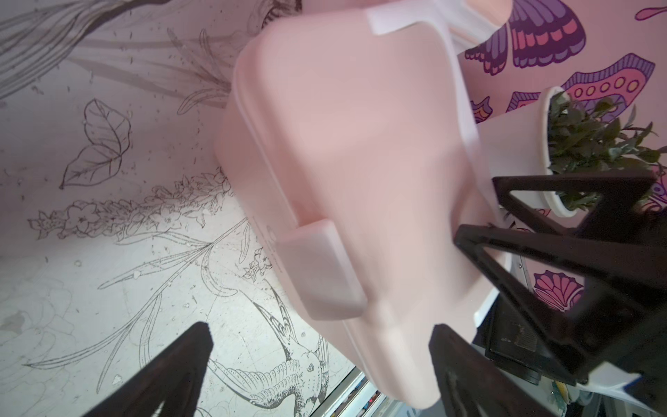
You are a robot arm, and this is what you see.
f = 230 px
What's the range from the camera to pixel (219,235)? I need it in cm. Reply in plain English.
The camera sees pixel (219,235) at a depth of 22.1 cm.
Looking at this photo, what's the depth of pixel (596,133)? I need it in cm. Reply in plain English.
Pixel (596,133) sits 27.2 cm from the camera.
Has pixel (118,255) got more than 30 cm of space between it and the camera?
no
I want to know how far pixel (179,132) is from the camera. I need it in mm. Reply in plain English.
Measured from the camera, pixel (179,132) is 208 mm away.
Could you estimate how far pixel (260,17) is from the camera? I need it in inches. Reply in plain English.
Seen from the camera, pixel (260,17) lies at a depth of 9.9 in.
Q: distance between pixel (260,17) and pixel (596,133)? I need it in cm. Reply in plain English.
The Euclidean distance from pixel (260,17) to pixel (596,133) measures 40.4 cm.
